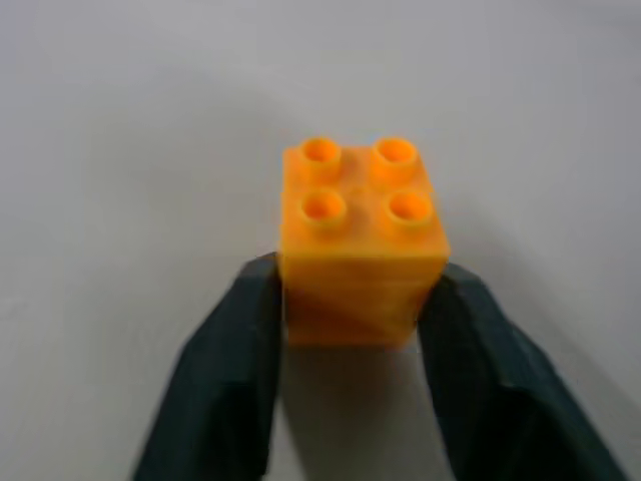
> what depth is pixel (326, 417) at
78 millimetres or so.
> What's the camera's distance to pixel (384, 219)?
About 78 millimetres from the camera.
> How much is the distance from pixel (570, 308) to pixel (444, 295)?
About 41 millimetres, straight-line.
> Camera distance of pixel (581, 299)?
About 100 millimetres from the camera.
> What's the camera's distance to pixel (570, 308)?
About 97 millimetres.
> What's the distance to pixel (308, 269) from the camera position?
It's roughly 78 millimetres from the lens.
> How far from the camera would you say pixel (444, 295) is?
The depth is 80 millimetres.
